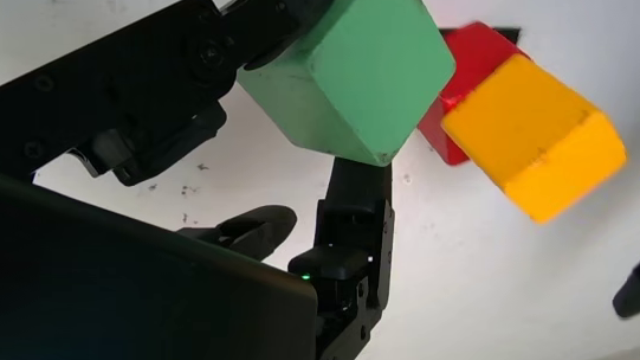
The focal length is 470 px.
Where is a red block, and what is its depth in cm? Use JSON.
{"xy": [478, 49], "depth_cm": 23.4}
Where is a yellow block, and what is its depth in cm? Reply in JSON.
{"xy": [544, 143], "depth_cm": 18.4}
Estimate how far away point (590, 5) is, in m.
0.26
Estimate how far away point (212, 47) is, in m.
0.09
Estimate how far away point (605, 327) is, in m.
0.67
